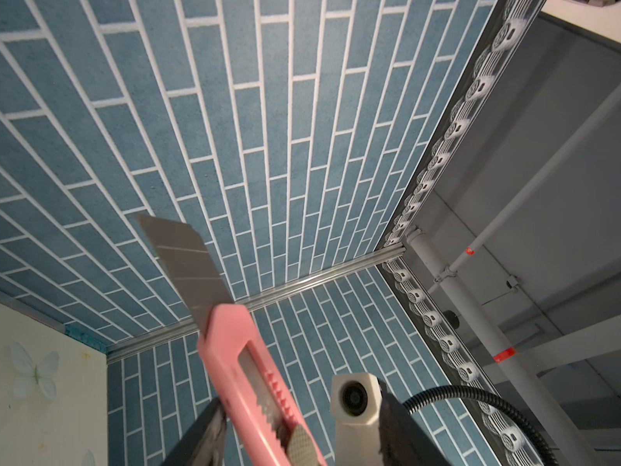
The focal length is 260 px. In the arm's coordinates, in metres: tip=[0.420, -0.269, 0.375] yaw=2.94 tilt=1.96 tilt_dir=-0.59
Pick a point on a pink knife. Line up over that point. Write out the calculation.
Pink knife: pixel (229, 375)
Going straight down, the gripper lands at: (262, 426)
Error right in the image ≈ -0.013 m
Error up in the image ≈ -0.017 m (measured parallel to the ground, though from here the point appears above the landing spot)
Image right, in the arm's axes = (cos(yaw), sin(yaw)) = (cos(2.94), sin(2.94)) = (-0.980, 0.200)
Image up, in the arm's axes = (-sin(yaw), cos(yaw)) = (-0.200, -0.980)
Move = error right × image right + error up × image up = -0.013 × (-0.980, 0.200) + (-0.017) × (-0.200, -0.980) = (0.016, 0.014) m
Target = tip + move = (0.420, -0.269) + (0.016, 0.014) = (0.436, -0.255) m
Length of the move = √(0.016² + 0.014²) = 0.021 m
Lined up to begin with (within 0.02 m)? 0.021 ≥ 0.02, so no
